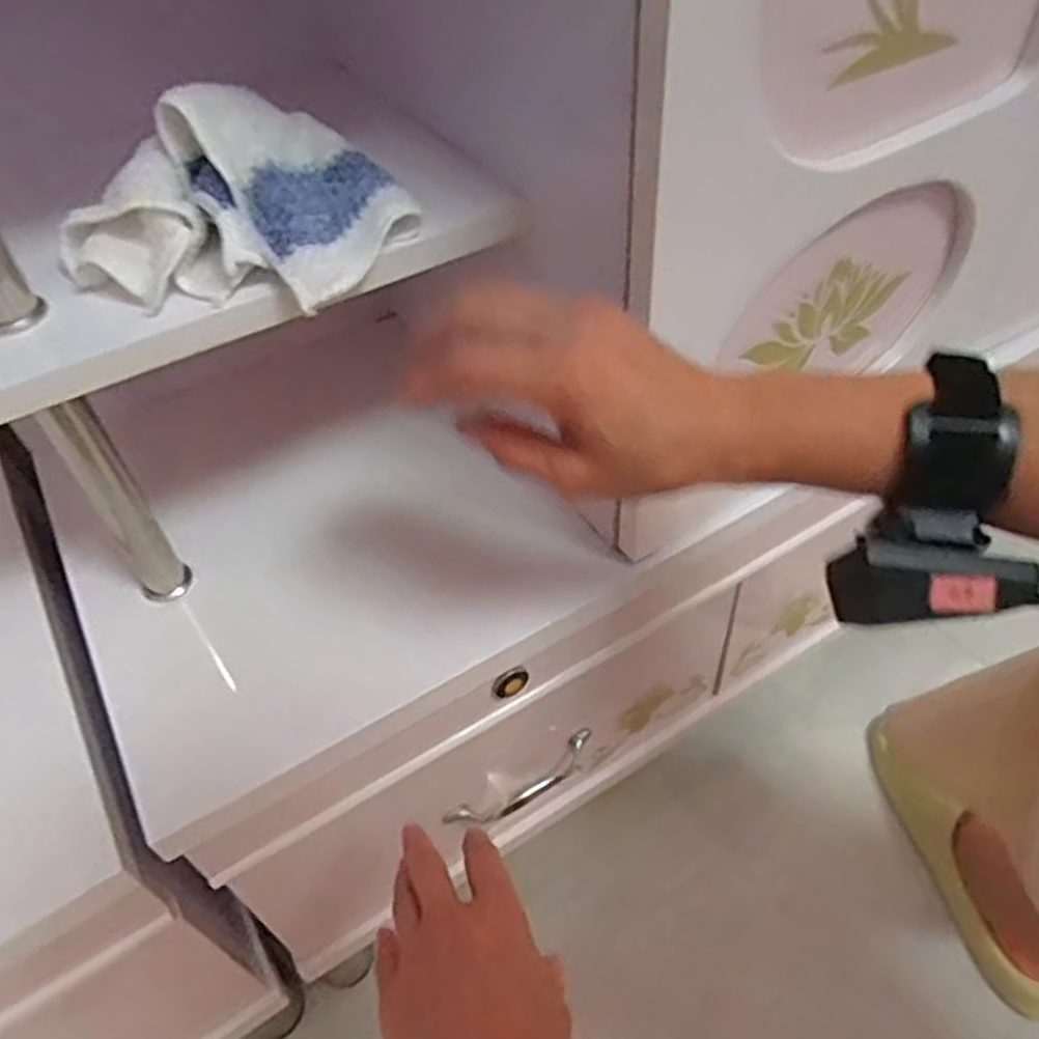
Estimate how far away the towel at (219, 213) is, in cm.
36.3
